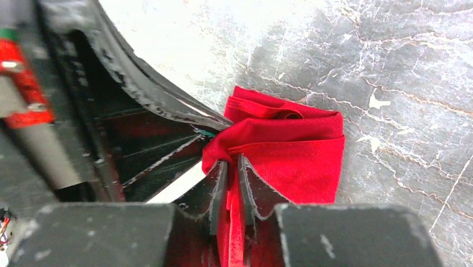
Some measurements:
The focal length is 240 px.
the thin bright red cloth napkin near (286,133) forward distance from tips along the tool axis:
12 mm
